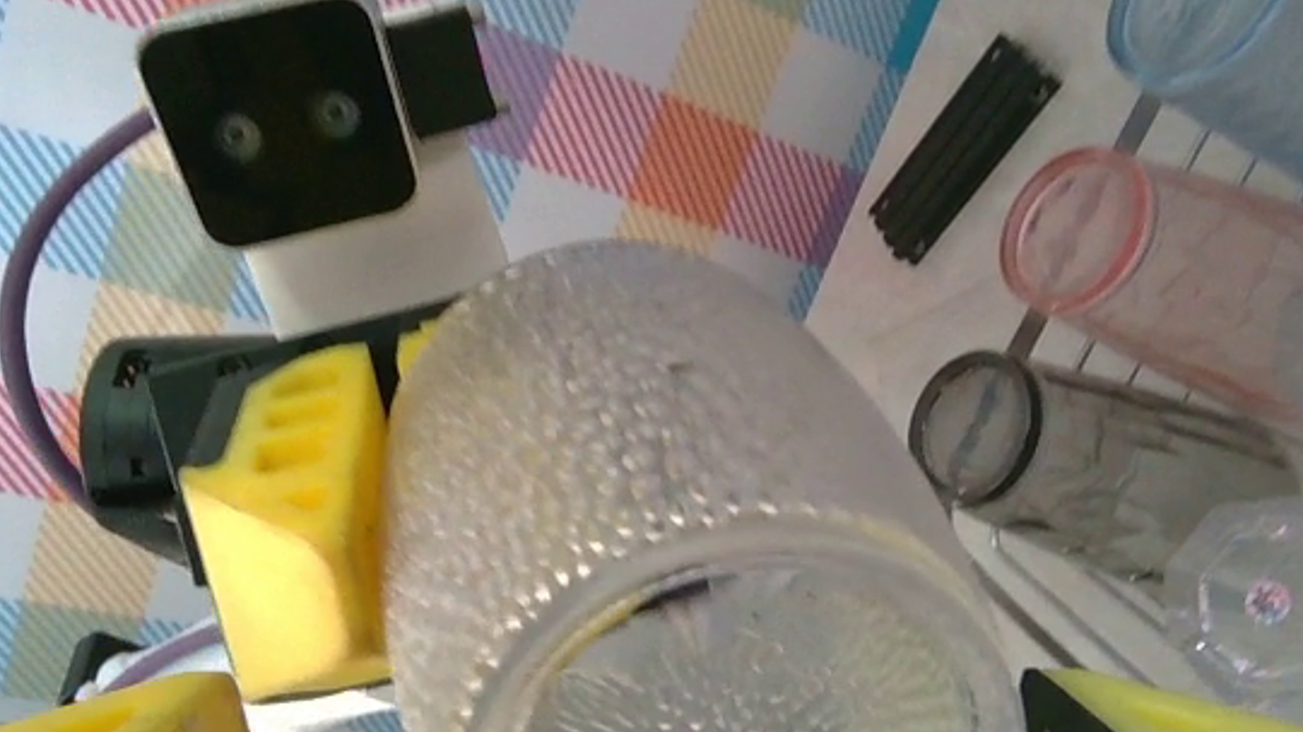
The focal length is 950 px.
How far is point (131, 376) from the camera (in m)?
0.250
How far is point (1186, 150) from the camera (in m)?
0.424
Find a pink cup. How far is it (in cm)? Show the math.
Position in the image: (1205, 273)
Edges: (1145, 364), (1206, 179)
Size in pixels = sqrt((1206 - 1145)^2 + (364 - 179)^2) = 195 px
Physical size: about 6.8 cm
Distance from the camera = focal length * physical size / size in pixels = 950 * 6.8 / 195 = 33.1 cm
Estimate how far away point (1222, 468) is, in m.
0.366
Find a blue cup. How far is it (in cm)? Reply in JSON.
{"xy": [1280, 10], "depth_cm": 27.9}
